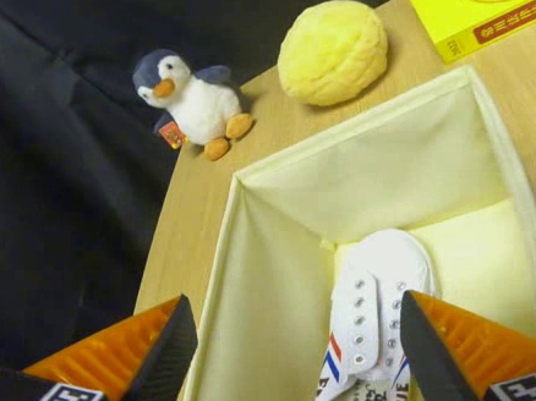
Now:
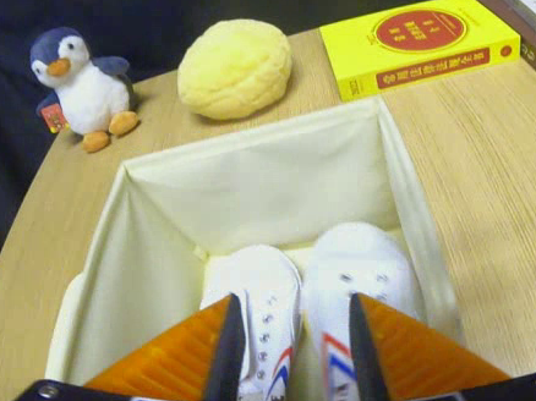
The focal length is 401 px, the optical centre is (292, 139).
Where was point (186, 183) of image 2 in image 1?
[297, 183]
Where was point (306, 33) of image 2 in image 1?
[394, 1]
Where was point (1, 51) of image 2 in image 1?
[108, 83]
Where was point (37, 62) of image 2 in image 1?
[142, 88]
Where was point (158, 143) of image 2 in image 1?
[274, 141]
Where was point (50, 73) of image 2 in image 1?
[157, 96]
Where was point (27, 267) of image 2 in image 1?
[171, 277]
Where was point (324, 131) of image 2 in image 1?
[420, 109]
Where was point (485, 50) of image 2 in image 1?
out of view
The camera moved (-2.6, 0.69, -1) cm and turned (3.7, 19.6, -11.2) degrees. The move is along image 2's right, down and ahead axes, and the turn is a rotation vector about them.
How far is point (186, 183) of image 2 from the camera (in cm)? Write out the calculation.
Same point in image 1: (297, 183)
Lens distortion: too large to triangulate
Depth ≈ 28.7 cm
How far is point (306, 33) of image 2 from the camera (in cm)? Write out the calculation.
Same point in image 1: (394, 1)
Lens distortion: too large to triangulate
Depth ≈ 76.6 cm
